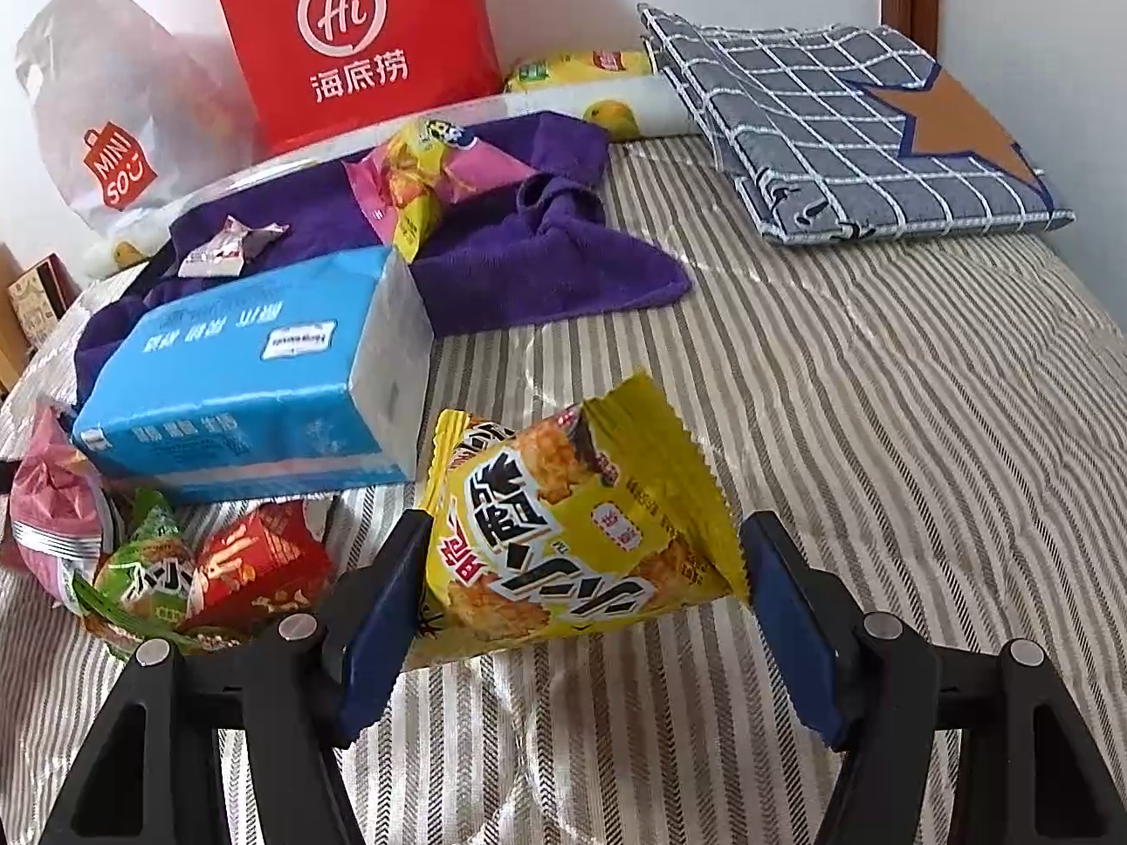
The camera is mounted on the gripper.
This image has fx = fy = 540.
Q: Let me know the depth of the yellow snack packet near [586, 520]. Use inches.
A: 3.4 in
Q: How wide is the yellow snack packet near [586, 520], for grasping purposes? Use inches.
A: 2.1 in
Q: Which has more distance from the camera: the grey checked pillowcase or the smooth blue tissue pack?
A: the grey checked pillowcase
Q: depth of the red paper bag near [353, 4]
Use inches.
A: 13.2 in
